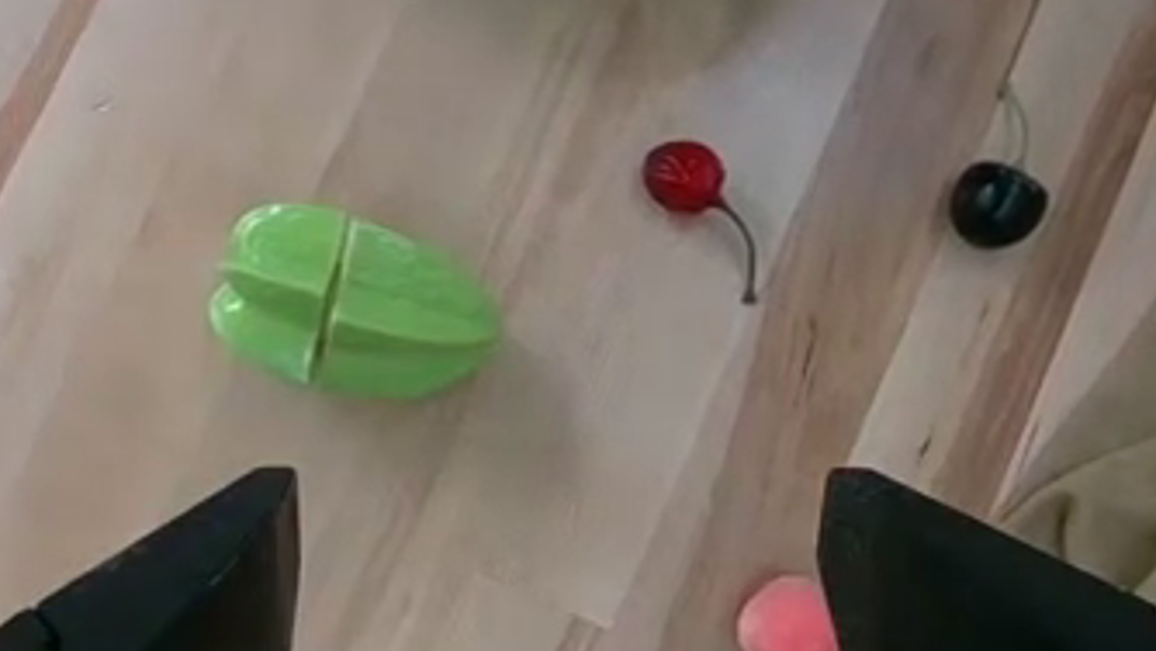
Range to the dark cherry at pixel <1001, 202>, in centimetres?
about 31.9cm
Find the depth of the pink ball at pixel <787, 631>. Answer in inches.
about 11.9in
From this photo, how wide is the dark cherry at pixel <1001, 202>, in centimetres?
about 2.5cm
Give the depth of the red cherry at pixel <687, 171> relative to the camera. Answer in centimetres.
about 32.5cm
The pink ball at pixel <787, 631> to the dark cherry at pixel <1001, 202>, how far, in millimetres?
about 136mm
